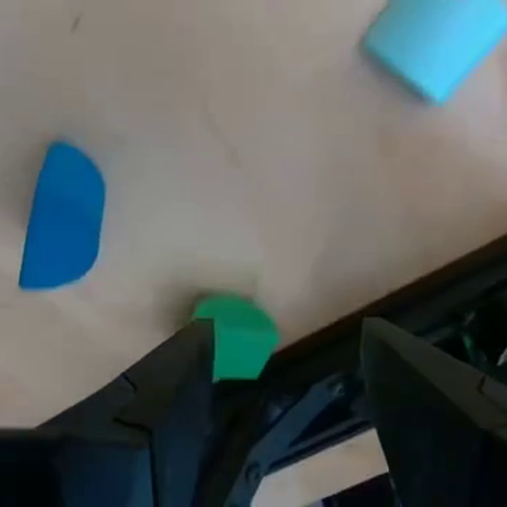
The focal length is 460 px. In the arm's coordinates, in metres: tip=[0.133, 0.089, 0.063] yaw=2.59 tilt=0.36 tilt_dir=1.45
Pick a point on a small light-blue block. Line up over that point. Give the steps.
Small light-blue block: at (431, 37)
Where the gripper would land: (242, 181)
Gap right in the image ≈ 0.053 m
Gap up in the image ≈ 0.050 m
Image right, in the arm's axes = (cos(yaw), sin(yaw)) = (cos(2.59), sin(2.59)) = (-0.852, 0.524)
Image up, in the arm's axes = (-sin(yaw), cos(yaw)) = (-0.524, -0.852)
Move = gap right * image right + gap up * image up = 0.053 * (-0.852, 0.524) + 0.050 * (-0.524, -0.852) = (-0.071, -0.015) m
Target = tip + move = (0.133, 0.089) + (-0.071, -0.015) = (0.062, 0.074) m
Distance to move = sqrt((-0.071)^2 + (-0.015)^2) = 0.073 m
Lined up before moving (within 0.02 m)? 0.073 >= 0.02, so no
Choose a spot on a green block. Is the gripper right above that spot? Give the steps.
Green block: at (247, 335)
Where the gripper would land: (242, 181)
Gap right in the image ≈ -0.001 m
Gap up in the image ≈ -0.062 m
Image right, in the arm's axes = (cos(yaw), sin(yaw)) = (cos(2.59), sin(2.59)) = (-0.852, 0.524)
Image up, in the arm's axes = (-sin(yaw), cos(yaw)) = (-0.524, -0.852)
Move = gap right * image right + gap up * image up = -0.001 * (-0.852, 0.524) + (-0.062) * (-0.524, -0.852) = (0.033, 0.052) m
Target = tip + move = (0.133, 0.089) + (0.033, 0.052) = (0.166, 0.141) m
Distance to move = sqrt(0.033^2 + 0.052^2) = 0.062 m
Lined up (within 0.02 m)? 0.062 >= 0.02, so no
